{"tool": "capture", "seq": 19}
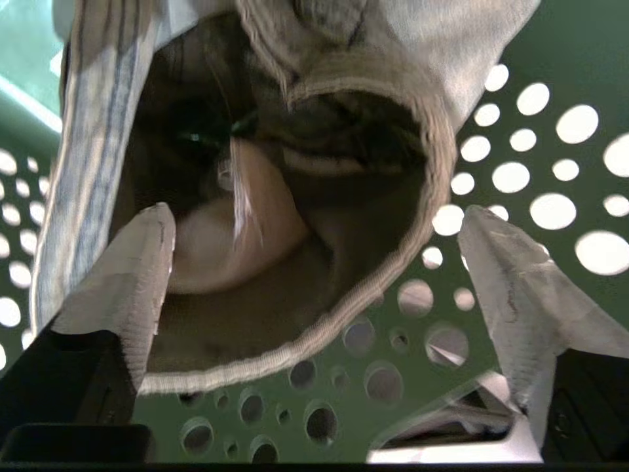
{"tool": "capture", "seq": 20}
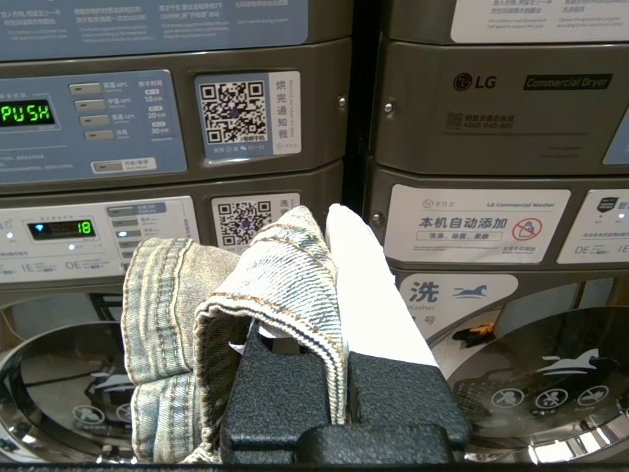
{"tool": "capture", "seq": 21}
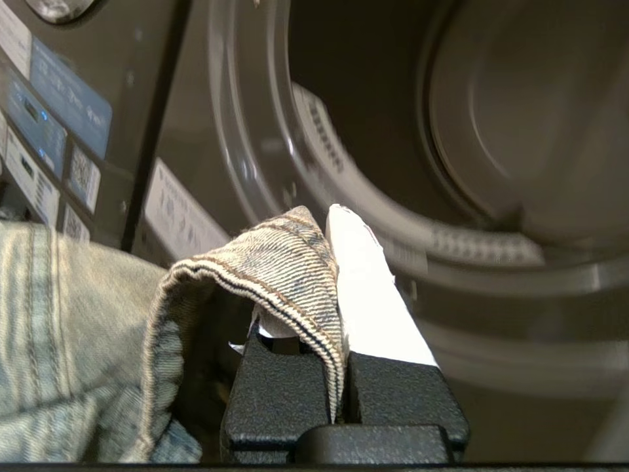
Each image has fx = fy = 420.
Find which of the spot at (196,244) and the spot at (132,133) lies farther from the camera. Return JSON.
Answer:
{"value": "spot at (132,133)"}
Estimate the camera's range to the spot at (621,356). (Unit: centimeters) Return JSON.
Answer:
{"value_cm": 29.0}
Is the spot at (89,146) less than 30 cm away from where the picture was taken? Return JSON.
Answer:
{"value": false}
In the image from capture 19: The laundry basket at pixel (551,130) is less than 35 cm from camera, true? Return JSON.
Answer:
{"value": true}
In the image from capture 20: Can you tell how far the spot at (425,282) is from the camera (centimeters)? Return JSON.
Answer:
{"value_cm": 54.7}
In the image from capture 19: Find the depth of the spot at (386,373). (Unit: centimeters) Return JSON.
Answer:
{"value_cm": 22.3}
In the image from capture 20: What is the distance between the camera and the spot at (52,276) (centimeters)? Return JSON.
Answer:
{"value_cm": 48.6}
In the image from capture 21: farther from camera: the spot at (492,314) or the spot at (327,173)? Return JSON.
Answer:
{"value": "spot at (327,173)"}
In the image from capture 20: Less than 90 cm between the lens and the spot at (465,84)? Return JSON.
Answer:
{"value": true}
